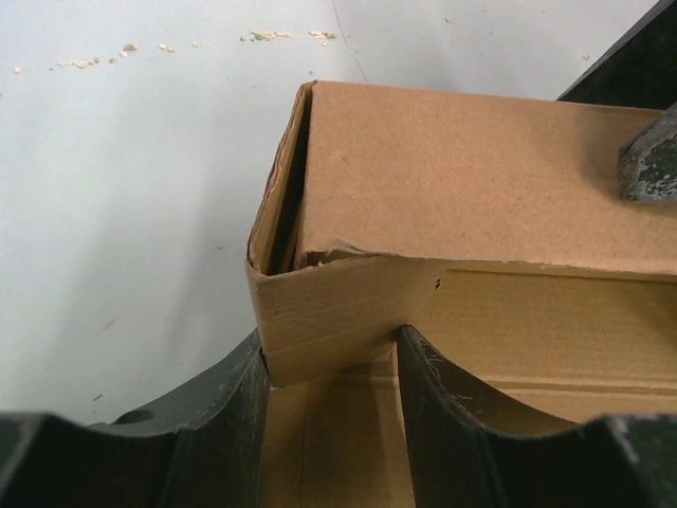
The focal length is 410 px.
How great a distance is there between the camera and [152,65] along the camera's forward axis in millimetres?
234

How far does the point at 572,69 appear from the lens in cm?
26.8

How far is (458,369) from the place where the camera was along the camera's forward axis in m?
0.10

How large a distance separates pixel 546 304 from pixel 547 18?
0.782 ft

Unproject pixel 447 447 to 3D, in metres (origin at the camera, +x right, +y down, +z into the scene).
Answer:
(0.020, 0.034, 0.077)

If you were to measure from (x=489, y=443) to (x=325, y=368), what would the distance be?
0.298 feet

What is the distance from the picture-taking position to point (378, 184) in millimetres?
94

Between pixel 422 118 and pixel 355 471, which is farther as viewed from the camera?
pixel 355 471

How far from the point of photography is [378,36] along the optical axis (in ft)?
0.87

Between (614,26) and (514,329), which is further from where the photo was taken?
(614,26)

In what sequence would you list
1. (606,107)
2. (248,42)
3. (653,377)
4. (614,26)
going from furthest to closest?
(614,26), (248,42), (653,377), (606,107)

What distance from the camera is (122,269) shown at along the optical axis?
0.563 ft

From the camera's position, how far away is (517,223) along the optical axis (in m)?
0.09

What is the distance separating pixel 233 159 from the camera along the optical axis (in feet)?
0.67

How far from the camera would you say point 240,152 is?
0.681 feet

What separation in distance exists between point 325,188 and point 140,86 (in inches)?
7.36

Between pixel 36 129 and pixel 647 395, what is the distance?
0.30 m

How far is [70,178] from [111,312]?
7.5cm

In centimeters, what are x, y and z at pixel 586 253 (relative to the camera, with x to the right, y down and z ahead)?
(5.4, -0.3, 8.9)

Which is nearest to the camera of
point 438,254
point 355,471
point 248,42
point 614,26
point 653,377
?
point 438,254

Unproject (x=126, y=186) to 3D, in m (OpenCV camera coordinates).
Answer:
(-0.099, -0.037, 0.192)

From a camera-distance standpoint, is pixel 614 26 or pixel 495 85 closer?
pixel 495 85

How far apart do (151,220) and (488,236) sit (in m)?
0.15
